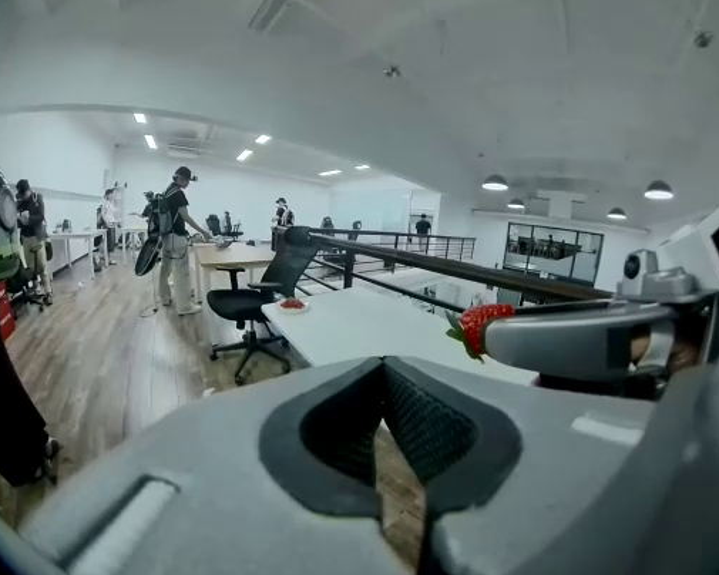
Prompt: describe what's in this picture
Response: A wide-angle view of a bright, white-walled workspace with people at tables, a black office chair, a dark railing, and two grippers up close, the one on the right holding a strawberry.

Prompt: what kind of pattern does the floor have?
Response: Wood-grain planks

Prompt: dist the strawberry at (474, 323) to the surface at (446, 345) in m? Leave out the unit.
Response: 0.72

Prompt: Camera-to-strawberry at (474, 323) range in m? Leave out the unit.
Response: 0.12

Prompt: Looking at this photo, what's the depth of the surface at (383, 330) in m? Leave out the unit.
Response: 0.85

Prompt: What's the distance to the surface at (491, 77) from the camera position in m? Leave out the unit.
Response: 1.75

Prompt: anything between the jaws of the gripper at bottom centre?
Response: No, its dark jaws look empty.

